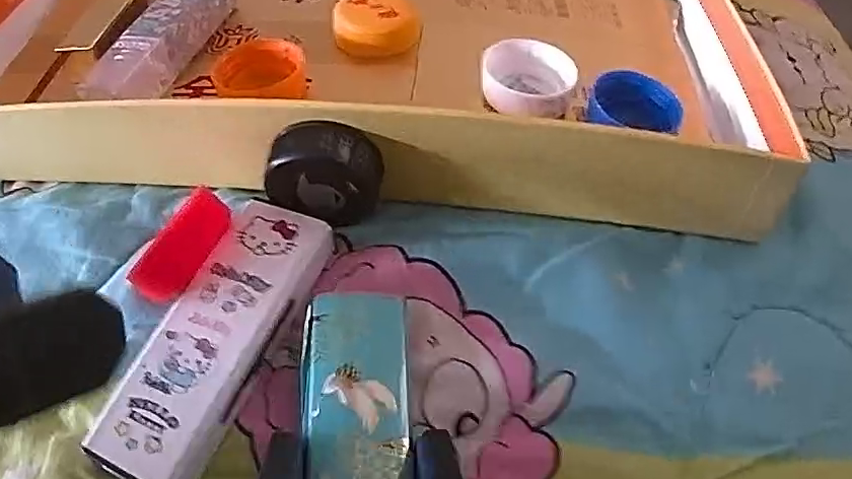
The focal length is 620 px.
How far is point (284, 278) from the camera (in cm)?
14.3
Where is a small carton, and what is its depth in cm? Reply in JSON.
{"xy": [163, 421], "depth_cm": 12.4}
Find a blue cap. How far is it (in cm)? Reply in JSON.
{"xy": [631, 100], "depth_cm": 18.0}
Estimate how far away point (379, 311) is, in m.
0.136
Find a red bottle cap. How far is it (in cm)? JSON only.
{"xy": [203, 219], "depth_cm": 14.3}
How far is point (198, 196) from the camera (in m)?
0.145
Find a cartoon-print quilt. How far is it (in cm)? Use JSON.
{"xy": [788, 425], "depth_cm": 12.4}
